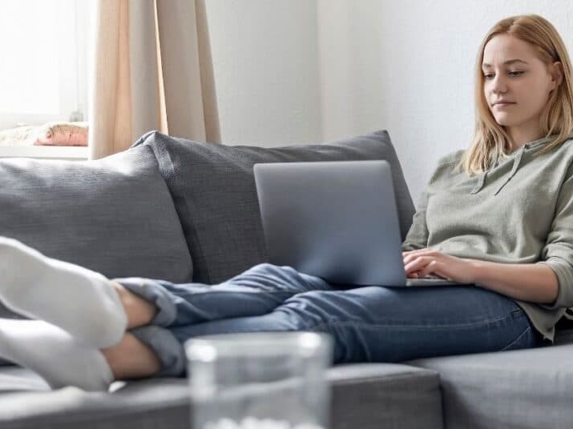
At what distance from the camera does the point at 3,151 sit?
8.75 ft

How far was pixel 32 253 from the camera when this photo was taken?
1.20 m

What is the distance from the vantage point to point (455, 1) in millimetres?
2794

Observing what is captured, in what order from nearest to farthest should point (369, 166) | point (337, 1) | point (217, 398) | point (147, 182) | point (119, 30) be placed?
point (217, 398)
point (369, 166)
point (147, 182)
point (119, 30)
point (337, 1)

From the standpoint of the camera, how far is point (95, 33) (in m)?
2.67

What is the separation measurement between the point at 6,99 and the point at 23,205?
1226mm

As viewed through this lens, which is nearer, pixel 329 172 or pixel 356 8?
pixel 329 172

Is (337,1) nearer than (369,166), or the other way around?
(369,166)

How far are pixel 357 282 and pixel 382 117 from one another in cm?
147

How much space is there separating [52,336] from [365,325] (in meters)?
0.51

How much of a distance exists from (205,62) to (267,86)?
42cm

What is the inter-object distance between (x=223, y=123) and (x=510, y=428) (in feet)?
6.10

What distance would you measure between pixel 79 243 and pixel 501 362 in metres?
0.77

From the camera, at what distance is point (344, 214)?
1.62 m

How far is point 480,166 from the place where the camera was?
2.16 metres

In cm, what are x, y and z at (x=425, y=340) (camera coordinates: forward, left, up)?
(163, -23, -21)

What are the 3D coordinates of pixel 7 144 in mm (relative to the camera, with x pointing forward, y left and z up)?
(2719, 757, 191)

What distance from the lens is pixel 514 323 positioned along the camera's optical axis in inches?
68.1

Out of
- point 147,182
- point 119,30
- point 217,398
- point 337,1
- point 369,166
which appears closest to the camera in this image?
point 217,398

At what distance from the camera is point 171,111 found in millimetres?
2720

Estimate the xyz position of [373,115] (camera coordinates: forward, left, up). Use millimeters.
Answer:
(3133, -276, 315)

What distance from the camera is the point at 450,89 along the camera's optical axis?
2.80 m

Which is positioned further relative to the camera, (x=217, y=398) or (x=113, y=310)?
(x=113, y=310)
